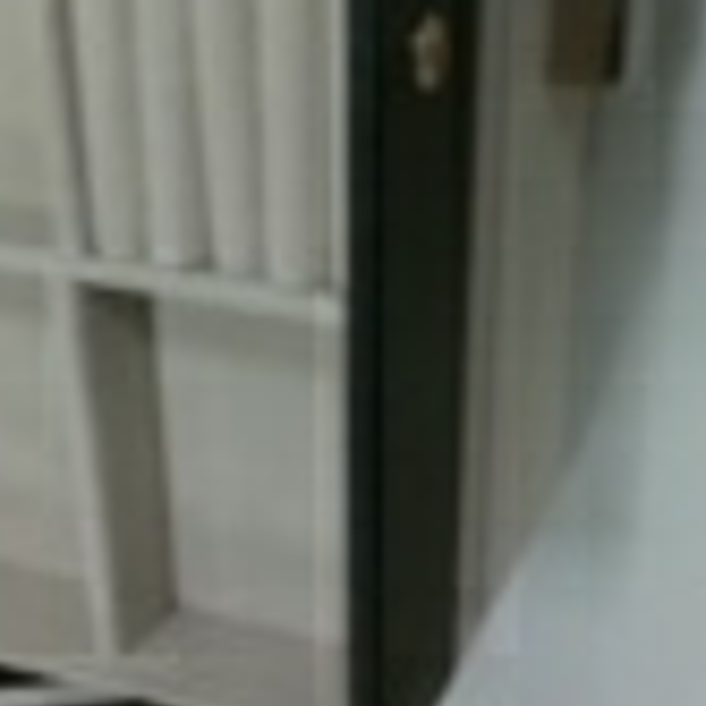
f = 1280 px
Can you tell me which is farther away, pixel column 361, row 421 or pixel column 114, row 523? Use a full sentence. Answer: Comparing pixel column 114, row 523 and pixel column 361, row 421, the more distant object is pixel column 114, row 523.
Which is nearer in depth, pixel column 370, row 676 or pixel column 140, row 616? Use a full sentence. Answer: Between pixel column 370, row 676 and pixel column 140, row 616, the one closer to the camera is pixel column 370, row 676.
Depth estimate for pixel column 455, row 489, please. A rough figure will do. Use a full sentence. Answer: The distance from the camera to pixel column 455, row 489 is 227 mm.
What's the z-distance of pixel column 506, row 140 from the camera? A rough figure will do. Use a full sentence. Answer: Seen from the camera, pixel column 506, row 140 lies at a depth of 211 mm.
